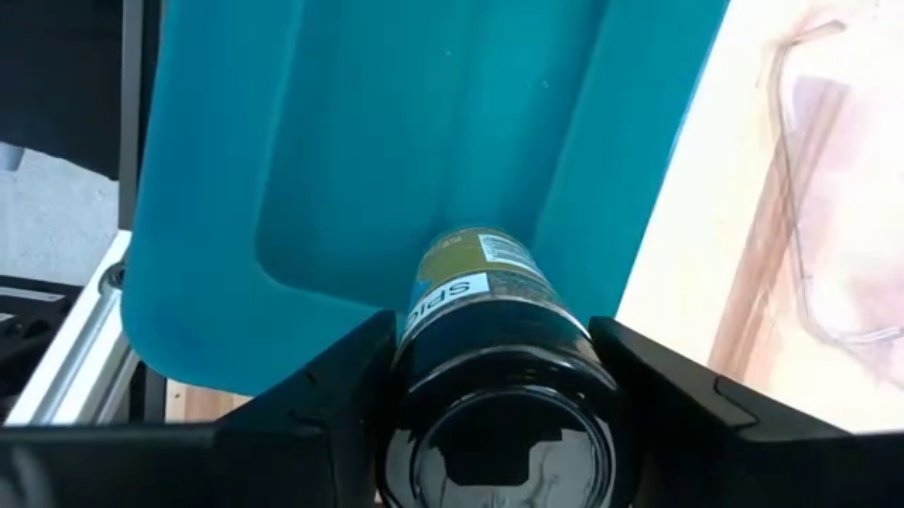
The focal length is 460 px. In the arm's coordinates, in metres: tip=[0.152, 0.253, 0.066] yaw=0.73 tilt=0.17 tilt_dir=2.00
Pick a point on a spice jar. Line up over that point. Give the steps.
Spice jar: at (473, 282)
Where the gripper would land: (496, 333)
Error right in the picture ≈ -0.006 m
Error up in the picture ≈ 0.014 m
Picture right, in the arm's axes = (cos(yaw), sin(yaw)) = (cos(0.73), sin(0.73)) = (0.745, 0.667)
Picture up, in the arm's axes = (-sin(yaw), cos(yaw)) = (-0.667, 0.745)
Move = error right × picture right + error up × picture up = -0.006 × (0.745, 0.667) + 0.014 × (-0.667, 0.745) = (-0.014, 0.006) m
Goal = tip + move = (0.152, 0.253) + (-0.014, 0.006) = (0.138, 0.259) m
Length of the move = √((-0.014)² + 0.006²) = 0.015 m
Lined up before moving (within 0.02 m)? 0.015 < 0.02, so yes
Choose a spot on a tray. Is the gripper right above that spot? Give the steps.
Tray: at (410, 127)
Where the gripper would land: (496, 333)
Error right in the picture ≈ -0.023 m
Error up in the picture ≈ 0.053 m
Picture right, in the arm's axes = (cos(yaw), sin(yaw)) = (cos(0.73), sin(0.73)) = (0.745, 0.667)
Picture up, in the arm's axes = (-sin(yaw), cos(yaw)) = (-0.667, 0.745)
Move = error right × picture right + error up × picture up = -0.023 × (0.745, 0.667) + 0.053 × (-0.667, 0.745) = (-0.052, 0.024) m
Goal = tip + move = (0.152, 0.253) + (-0.052, 0.024) = (0.100, 0.277) m
Length of the move = √((-0.052)² + 0.024²) = 0.057 m
Lined up (within 0.02 m)? 0.057 ≥ 0.02, so no
